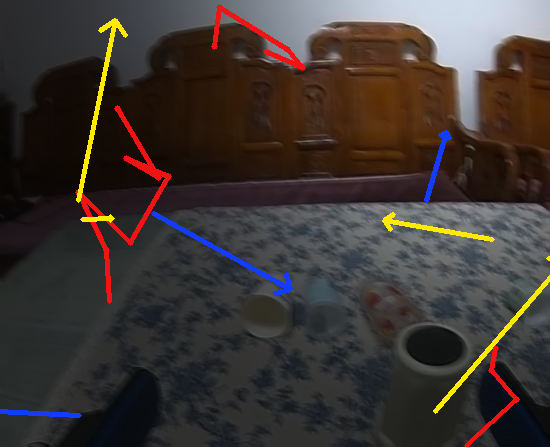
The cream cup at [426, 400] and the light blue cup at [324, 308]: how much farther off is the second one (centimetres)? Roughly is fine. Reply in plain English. Estimated 23 centimeters.
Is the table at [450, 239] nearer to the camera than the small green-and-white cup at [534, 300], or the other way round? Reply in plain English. Going with the small green-and-white cup.
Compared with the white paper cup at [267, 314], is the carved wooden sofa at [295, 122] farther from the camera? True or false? true
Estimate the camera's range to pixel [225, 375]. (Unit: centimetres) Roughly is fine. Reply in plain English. I'd say 47 centimeters.
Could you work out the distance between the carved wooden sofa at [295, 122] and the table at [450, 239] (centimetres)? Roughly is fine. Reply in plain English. Around 98 centimeters.
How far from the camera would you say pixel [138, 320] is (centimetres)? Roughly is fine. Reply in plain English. It's 59 centimeters away.
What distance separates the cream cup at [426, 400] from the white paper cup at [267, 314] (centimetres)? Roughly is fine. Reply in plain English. Roughly 28 centimeters in a straight line.
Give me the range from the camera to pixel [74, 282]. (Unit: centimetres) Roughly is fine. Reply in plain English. Close to 74 centimeters.
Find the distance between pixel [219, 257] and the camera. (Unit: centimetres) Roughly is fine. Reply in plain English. About 77 centimeters from the camera.
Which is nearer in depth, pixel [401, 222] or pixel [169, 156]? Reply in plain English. Pixel [401, 222] is closest.
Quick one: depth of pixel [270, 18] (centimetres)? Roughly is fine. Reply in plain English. It's about 153 centimeters away.
